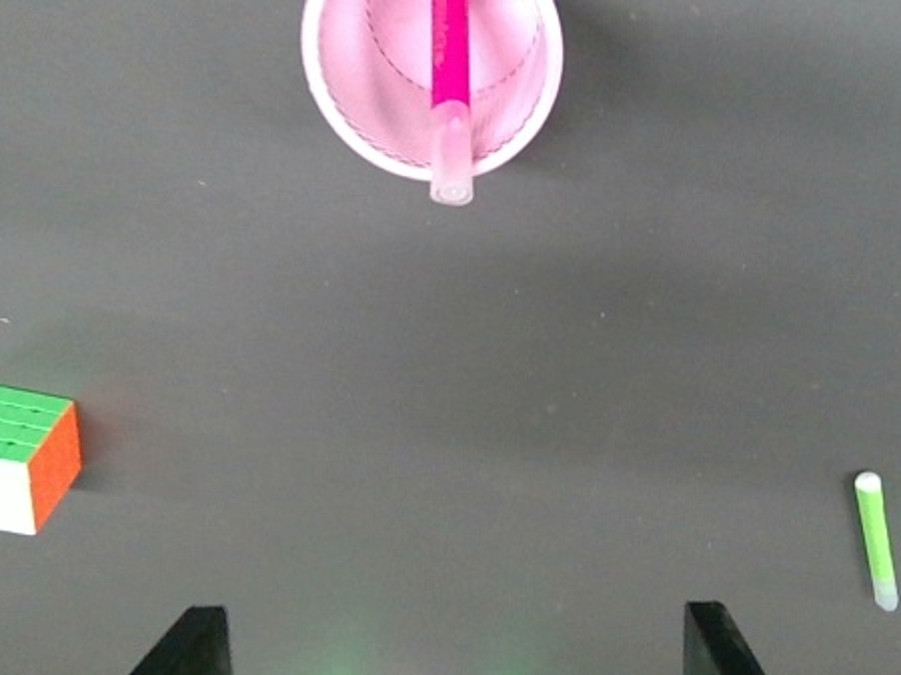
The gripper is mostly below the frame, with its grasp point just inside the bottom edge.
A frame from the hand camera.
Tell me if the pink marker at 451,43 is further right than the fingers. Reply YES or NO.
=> NO
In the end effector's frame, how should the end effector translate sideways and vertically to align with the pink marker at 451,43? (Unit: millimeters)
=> 11 mm to the left, 168 mm up
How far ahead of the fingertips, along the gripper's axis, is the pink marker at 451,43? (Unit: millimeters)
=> 137 mm
